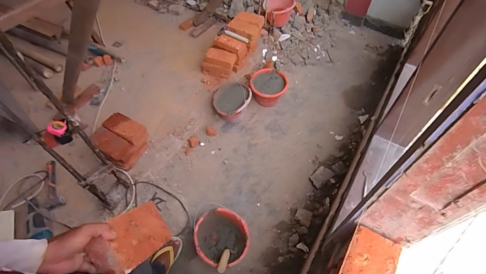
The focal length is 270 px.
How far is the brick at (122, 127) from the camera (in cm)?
138.7
